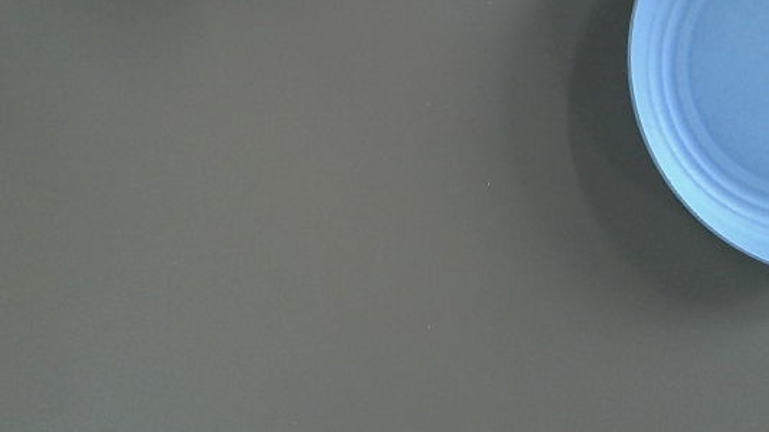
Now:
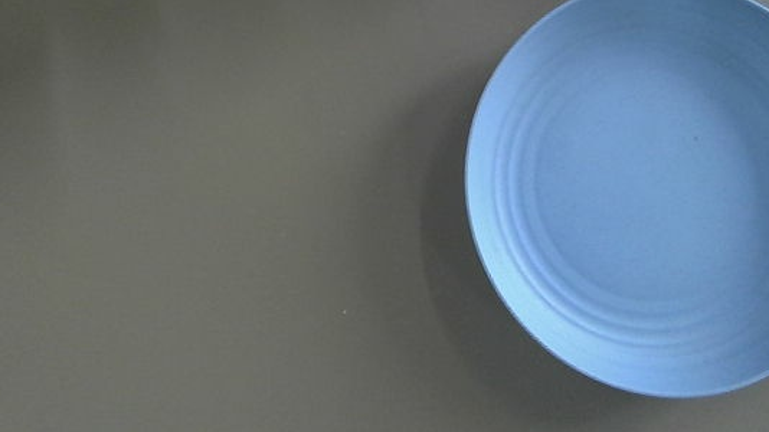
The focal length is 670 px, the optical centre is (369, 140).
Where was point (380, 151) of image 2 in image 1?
[529, 25]
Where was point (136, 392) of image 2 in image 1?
[279, 254]
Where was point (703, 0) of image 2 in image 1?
out of view
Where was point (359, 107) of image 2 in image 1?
out of view
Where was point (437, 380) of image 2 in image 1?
[578, 256]
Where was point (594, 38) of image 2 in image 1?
out of view
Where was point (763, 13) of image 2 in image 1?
out of view
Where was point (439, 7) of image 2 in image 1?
out of view
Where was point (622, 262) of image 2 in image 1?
out of view
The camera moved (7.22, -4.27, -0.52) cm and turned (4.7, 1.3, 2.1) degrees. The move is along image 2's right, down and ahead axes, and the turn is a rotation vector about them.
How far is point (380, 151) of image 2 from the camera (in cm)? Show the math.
Match in image 1: (529, 25)
Lens distortion: small
Without the rotation = (529, 25) rotated by (-4.7, -1.3, -2.1) degrees = (508, 76)
Shift in x = 508 - 380 = 128 px
Pixels from centre = 508 - 369 = 139 px
Depth = (focal length × move right - pixels from centre × move ahead) / shift = (670 × 7.22 - 139 × (-0.52)) / 128 = (4837.4 - (-72.28)) / 128 = 4909.68 / 128 = 38.4 cm
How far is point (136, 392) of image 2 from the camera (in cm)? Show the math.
Match in image 1: (279, 254)
Lens distortion: small
Without the rotation = (279, 254) rotated by (-4.7, -1.3, -2.1) degrees = (267, 316)
Shift in x = 267 - 136 = 131 px
Pixels from centre = 267 - 369 = -102 px
Depth = (focal length × move right - pixels from centre × move ahead) / shift = (670 × 7.22 - (-102) × (-0.52)) / 131 = (4837.4 - 53.04) / 131 = 4784.36 / 131 = 36.5 cm
